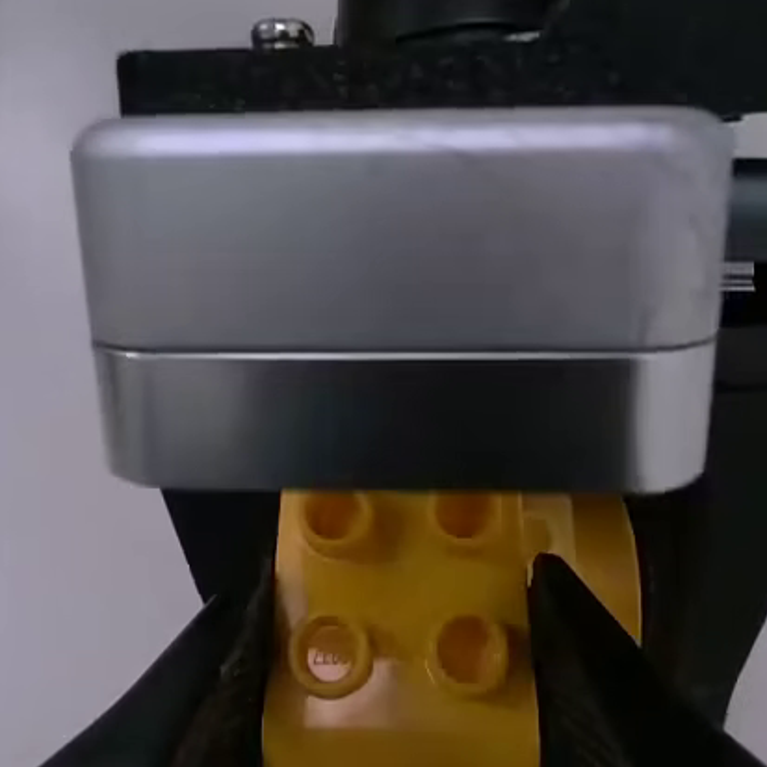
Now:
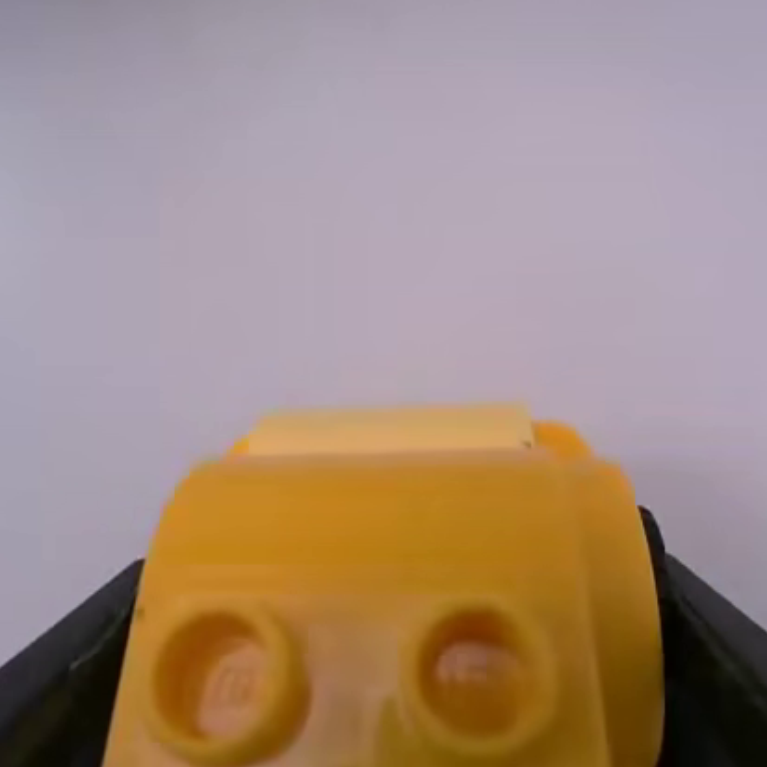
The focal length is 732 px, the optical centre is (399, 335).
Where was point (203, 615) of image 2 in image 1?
moved
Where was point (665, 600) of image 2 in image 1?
on the gripper
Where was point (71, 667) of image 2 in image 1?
on the gripper
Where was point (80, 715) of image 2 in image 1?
on the gripper
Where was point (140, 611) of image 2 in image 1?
on the gripper
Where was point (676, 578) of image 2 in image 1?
on the gripper
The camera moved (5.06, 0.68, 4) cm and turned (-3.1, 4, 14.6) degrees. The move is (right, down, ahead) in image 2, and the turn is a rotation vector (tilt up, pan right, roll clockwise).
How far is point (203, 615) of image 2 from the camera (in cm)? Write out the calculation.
In image 1: it moved, so can't triangulate
Depth by eye ~ 6.3 cm
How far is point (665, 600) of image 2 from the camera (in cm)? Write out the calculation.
In image 1: it moves with the camera, so can't triangulate
Depth by eye ~ 7.9 cm
